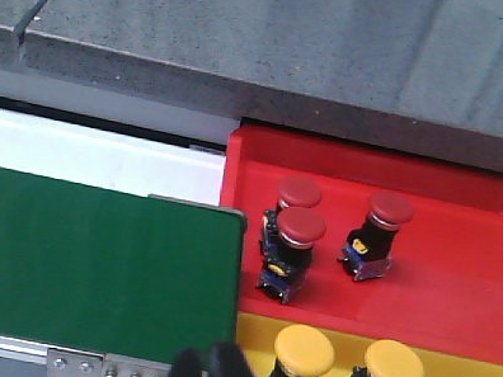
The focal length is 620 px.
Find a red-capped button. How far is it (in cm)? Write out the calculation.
Pixel: (295, 189)
Edges: (278, 192), (320, 192)
Apparent span = 320 - 278 = 42 px
Physical span: about 3.5 cm
Depth = focal length * physical span / apparent span = 620 * 3.5 / 42 = 51.7 cm
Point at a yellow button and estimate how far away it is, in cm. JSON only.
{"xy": [394, 366], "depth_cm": 39.2}
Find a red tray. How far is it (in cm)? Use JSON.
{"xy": [482, 284], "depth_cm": 57.7}
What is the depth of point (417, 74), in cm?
67.0
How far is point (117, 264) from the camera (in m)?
0.42
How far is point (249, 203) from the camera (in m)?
0.60
